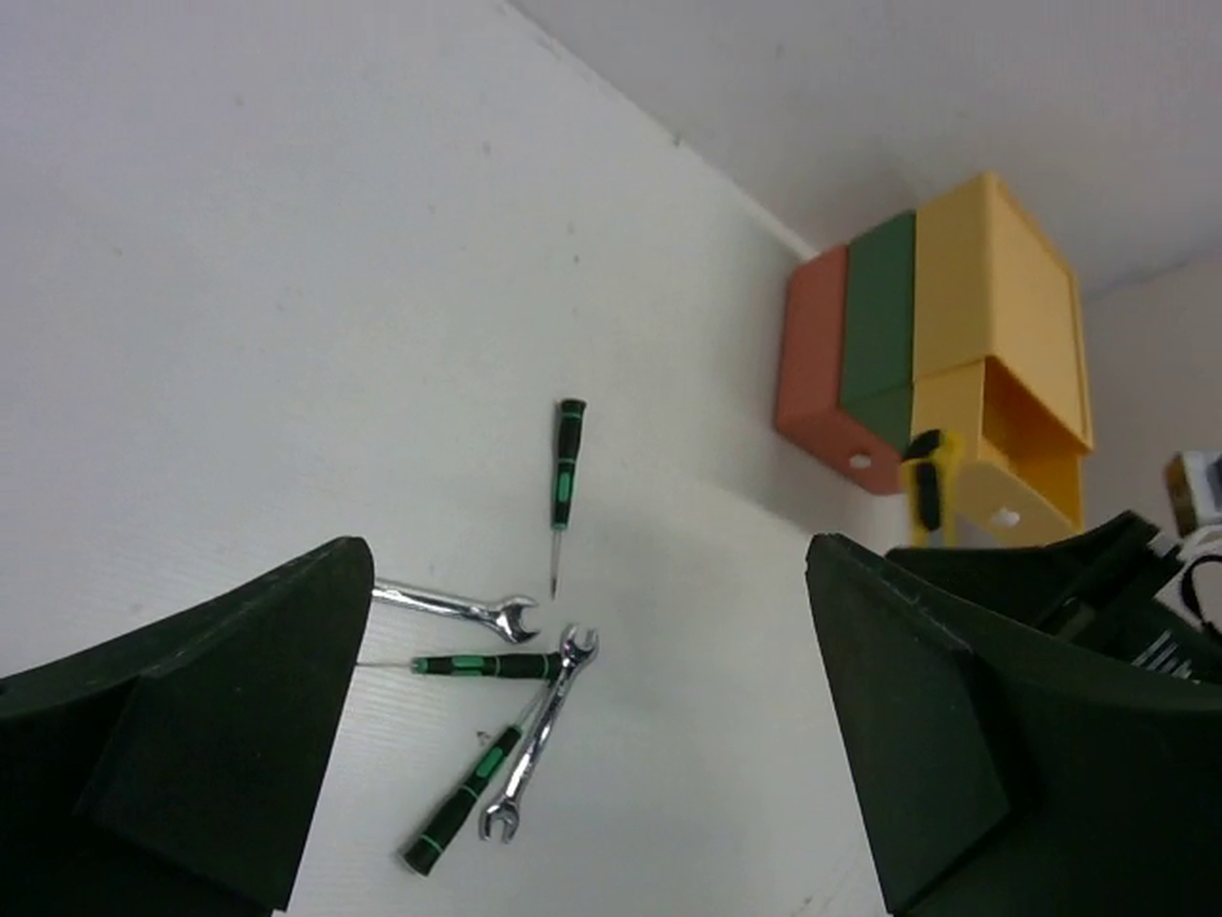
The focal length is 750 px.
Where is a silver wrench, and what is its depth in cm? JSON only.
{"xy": [575, 654], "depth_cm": 51.4}
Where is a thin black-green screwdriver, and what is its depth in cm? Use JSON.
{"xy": [569, 411], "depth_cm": 55.6}
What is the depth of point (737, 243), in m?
0.770
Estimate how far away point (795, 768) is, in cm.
63.7
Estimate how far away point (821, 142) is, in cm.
71.3
